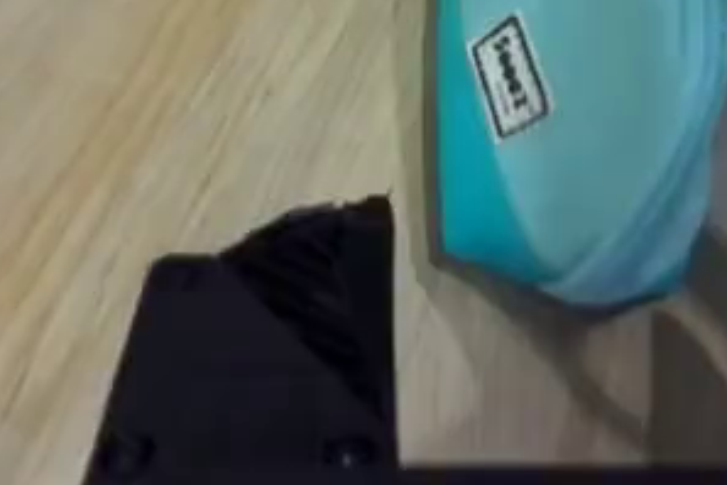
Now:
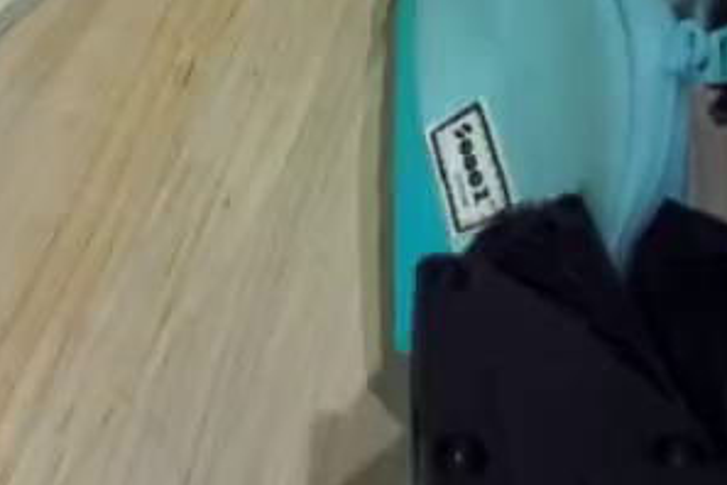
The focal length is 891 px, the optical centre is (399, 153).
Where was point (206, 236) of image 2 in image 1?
[248, 119]
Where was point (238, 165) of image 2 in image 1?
[282, 60]
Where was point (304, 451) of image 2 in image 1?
hidden
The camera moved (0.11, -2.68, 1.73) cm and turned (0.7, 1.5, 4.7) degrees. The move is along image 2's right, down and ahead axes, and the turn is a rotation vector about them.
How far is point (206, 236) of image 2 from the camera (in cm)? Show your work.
Match in image 1: (248, 119)
Lens distortion: small
With the camera's turn undone = (248, 119) rotated by (-0.7, -1.5, -4.7) degrees = (222, 143)
Disparity in y = 143 − 236 = -93 px
Pixels from centre = 143 − 153 = -10 px
Depth = (focal length × move down − pixels from centre × move ahead) / disparity = (891 × (-2.68) − (-10) × 1.73) / (-93) = (-2387.88 − (-17.3)) / (-93) = -2370.58 / (-93) = 25.5 cm
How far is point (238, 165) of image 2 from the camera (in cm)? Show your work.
Match in image 1: (282, 60)
Lens distortion: small
With the camera's turn undone = (282, 60) rotated by (-0.7, -1.5, -4.7) degrees = (252, 82)
Disparity in y = 82 − 165 = -83 px
Pixels from centre = 82 − 153 = -71 px
Depth = (focal length × move down − pixels from centre × move ahead) / disparity = (891 × (-2.68) − (-71) × 1.73) / (-83) = (-2387.88 − (-122.83)) / (-83) = -2265.05 / (-83) = 27.3 cm
